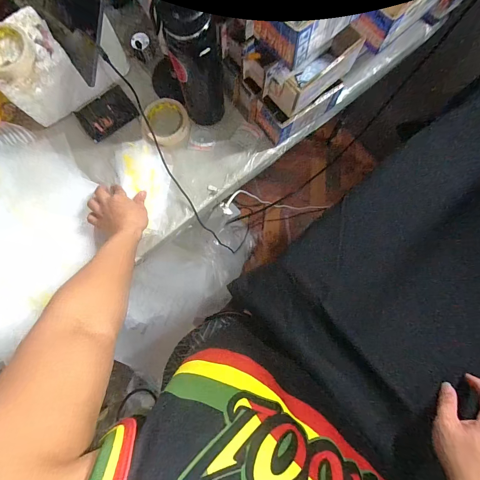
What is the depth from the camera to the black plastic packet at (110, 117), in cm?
62.5
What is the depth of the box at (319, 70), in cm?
50.3
